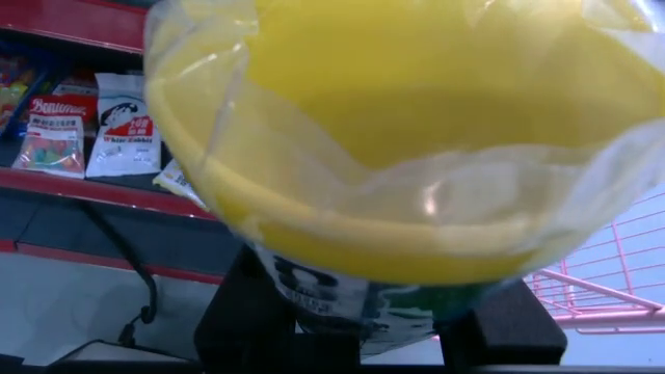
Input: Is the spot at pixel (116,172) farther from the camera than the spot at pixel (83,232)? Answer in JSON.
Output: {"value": false}
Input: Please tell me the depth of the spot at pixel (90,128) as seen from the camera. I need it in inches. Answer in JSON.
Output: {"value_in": 26.4}
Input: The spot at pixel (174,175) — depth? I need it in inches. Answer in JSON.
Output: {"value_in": 25.5}
